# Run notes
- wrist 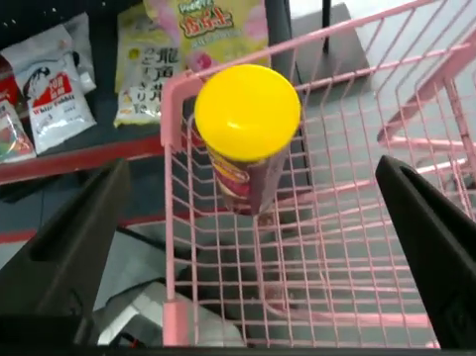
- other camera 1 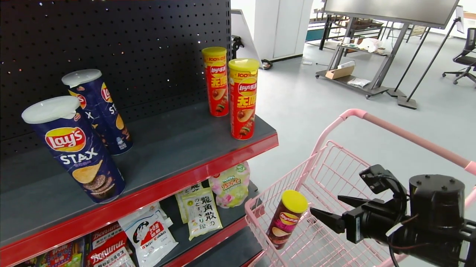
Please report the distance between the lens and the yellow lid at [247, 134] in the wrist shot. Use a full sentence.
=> The camera sees the yellow lid at [247, 134] in the wrist shot at a depth of 0.200 m.
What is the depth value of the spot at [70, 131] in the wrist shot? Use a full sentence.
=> The depth at the spot at [70, 131] in the wrist shot is 0.598 m.
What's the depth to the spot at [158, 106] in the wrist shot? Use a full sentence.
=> From the lens, the spot at [158, 106] in the wrist shot is about 0.561 m away.
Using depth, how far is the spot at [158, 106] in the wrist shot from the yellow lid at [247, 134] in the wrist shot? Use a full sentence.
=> The 3D distance between the spot at [158, 106] in the wrist shot and the yellow lid at [247, 134] in the wrist shot comes to 0.400 m.
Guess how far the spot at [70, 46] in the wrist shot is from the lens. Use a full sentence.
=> The distance between the lens and the spot at [70, 46] in the wrist shot is 0.605 m.
